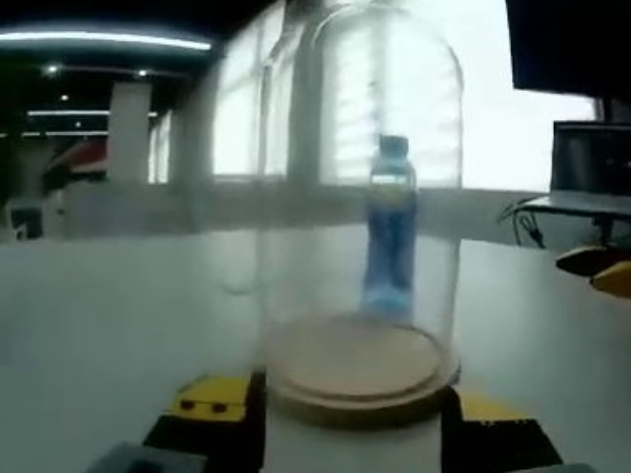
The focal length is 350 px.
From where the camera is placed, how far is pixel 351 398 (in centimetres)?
21.3

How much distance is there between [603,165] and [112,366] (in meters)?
1.186

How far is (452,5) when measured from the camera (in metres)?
1.432

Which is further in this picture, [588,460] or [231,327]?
[231,327]

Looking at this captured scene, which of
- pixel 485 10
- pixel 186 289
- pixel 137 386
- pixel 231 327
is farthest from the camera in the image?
pixel 485 10

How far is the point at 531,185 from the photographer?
1.224m

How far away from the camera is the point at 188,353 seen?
32.1 centimetres

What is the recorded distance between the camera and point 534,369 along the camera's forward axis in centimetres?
25.5

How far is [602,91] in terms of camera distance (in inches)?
26.08

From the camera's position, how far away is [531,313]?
0.380 meters

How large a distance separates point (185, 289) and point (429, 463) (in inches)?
18.65

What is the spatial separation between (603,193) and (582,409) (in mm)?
908

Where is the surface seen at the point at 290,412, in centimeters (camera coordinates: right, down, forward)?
(-2.1, 12.3, 22.4)

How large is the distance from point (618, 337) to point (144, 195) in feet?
4.053

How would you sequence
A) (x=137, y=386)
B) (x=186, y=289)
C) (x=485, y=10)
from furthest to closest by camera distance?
(x=485, y=10), (x=186, y=289), (x=137, y=386)

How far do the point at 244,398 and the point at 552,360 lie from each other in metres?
0.306

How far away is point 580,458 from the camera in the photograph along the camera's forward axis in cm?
13.3

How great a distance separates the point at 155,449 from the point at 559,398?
277 mm

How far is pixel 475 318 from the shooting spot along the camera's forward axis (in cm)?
39.1

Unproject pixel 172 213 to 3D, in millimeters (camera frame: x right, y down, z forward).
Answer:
(-489, -75, 1117)

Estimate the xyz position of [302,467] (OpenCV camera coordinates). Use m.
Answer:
(-0.012, 0.134, 0.173)

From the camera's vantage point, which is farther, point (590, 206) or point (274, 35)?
point (274, 35)
